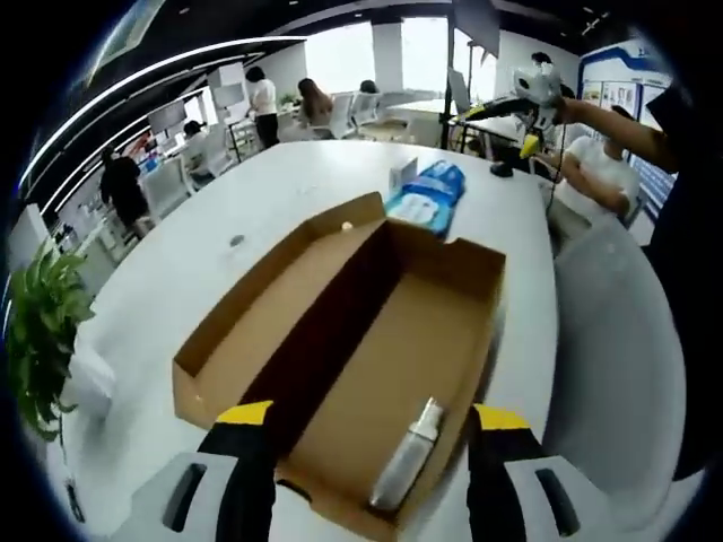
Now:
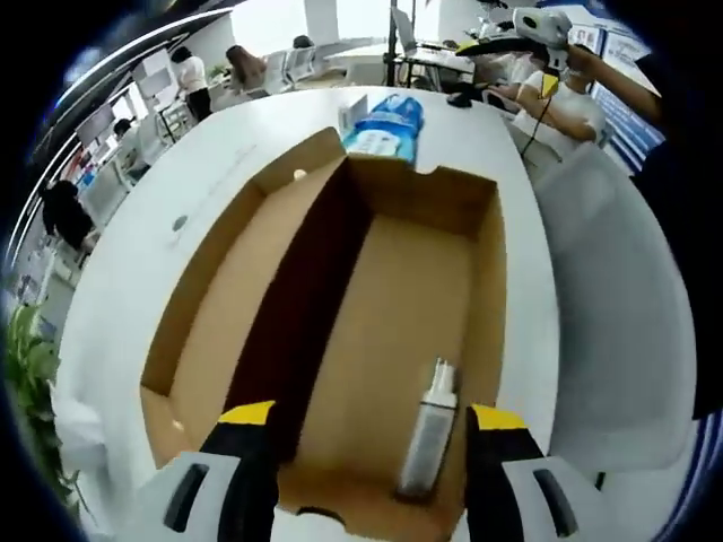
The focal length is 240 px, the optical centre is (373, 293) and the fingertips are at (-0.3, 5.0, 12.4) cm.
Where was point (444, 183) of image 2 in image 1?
[460, 253]
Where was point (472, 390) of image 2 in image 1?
[451, 426]
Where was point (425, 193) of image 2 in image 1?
[448, 258]
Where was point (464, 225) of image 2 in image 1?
[477, 290]
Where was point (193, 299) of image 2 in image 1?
[238, 309]
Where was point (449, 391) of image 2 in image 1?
[433, 426]
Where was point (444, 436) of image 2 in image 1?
[419, 463]
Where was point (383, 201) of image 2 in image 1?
[413, 261]
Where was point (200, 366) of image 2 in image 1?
[232, 361]
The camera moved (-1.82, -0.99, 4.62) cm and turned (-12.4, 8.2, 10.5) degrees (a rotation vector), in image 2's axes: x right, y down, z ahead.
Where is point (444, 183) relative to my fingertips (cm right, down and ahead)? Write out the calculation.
Match in image 1: (460, 253)
Lens distortion: too large to triangulate
Estimated depth ≈ 21.4 cm
Right of the camera ≈ 7.1 cm
Down from the camera ≈ -11.0 cm
Offset = (right, down, depth) − fingertips = (7.1, -11.0, 21.4) − (-0.3, 5.0, 12.4) = (7.4, -16.0, 9.0) cm
Would closing now pinch that exact spot? no
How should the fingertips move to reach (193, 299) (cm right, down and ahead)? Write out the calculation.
Match in image 1: (238, 309)
Lens distortion: too large to triangulate
Estimated depth ≈ 21.6 cm
Right of the camera ≈ -20.5 cm
Down from the camera ≈ 0.7 cm
Offset = (right, down, depth) − fingertips = (-20.5, 0.7, 21.6) − (-0.3, 5.0, 12.4) = (-20.2, -4.3, 9.2) cm
Would closing now pinch that exact spot? no
